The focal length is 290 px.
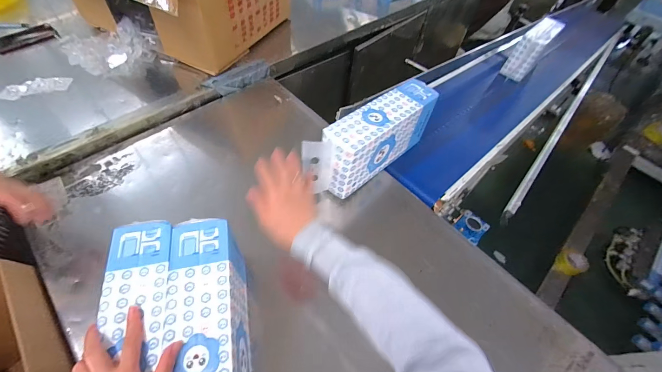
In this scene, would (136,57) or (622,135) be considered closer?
(136,57)

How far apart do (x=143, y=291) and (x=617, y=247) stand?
1.979 metres

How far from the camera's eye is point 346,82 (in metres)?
1.295

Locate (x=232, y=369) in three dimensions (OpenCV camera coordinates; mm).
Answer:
(-127, 238, 380)

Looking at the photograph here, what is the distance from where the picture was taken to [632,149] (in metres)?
1.734

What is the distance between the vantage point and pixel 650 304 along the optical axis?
1158 millimetres

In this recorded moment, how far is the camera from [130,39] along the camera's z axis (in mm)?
928

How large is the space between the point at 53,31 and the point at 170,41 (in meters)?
0.510

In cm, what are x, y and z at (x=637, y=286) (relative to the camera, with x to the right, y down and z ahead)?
(133.2, 43.8, 127.4)

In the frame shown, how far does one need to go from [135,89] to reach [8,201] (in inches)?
21.36

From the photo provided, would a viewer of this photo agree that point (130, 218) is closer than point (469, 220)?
Yes

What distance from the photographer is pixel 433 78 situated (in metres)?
0.941

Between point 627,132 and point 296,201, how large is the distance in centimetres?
233.5

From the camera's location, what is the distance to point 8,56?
0.926 m

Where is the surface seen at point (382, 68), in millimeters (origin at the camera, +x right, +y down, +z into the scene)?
(232, -525, 1310)

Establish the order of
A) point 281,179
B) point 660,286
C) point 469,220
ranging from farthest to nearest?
point 660,286 > point 469,220 > point 281,179

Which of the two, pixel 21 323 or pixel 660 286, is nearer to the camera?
pixel 21 323

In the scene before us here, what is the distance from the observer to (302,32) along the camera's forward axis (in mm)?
1282

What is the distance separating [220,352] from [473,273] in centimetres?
50.9

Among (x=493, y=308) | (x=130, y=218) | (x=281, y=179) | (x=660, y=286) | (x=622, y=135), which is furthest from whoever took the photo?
(x=622, y=135)

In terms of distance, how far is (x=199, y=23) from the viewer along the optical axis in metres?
0.763

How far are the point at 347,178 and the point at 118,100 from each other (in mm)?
769

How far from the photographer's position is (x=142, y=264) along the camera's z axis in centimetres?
45.0
